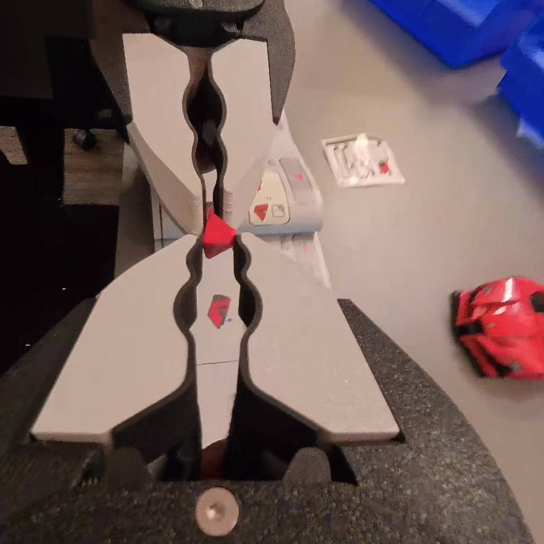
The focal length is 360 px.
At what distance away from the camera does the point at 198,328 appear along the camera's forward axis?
0.774 feet

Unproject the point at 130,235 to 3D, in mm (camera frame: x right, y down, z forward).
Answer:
(-105, -27, 252)

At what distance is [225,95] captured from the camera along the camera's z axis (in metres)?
0.15

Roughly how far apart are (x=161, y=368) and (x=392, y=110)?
1.267 feet

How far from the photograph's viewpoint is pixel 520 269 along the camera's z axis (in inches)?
12.97

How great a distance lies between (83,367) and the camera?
7.1cm

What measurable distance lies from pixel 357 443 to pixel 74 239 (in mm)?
268

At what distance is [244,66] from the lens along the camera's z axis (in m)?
0.16

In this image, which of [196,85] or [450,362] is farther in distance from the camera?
[450,362]

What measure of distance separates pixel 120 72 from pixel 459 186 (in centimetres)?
31.8

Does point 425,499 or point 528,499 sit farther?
point 528,499

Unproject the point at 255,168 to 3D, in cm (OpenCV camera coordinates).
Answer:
(-0.8, -4.3, 15.0)

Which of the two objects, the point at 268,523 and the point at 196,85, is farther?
the point at 196,85

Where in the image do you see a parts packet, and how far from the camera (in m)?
(364, 160), 0.339 m

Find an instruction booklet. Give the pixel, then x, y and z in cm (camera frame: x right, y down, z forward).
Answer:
[286,199], at (0.8, -5.3, 26.9)

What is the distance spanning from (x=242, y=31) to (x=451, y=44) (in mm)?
339

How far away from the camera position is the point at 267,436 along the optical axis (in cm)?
7.4

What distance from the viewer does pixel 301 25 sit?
41.1cm

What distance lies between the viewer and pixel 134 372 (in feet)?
0.23
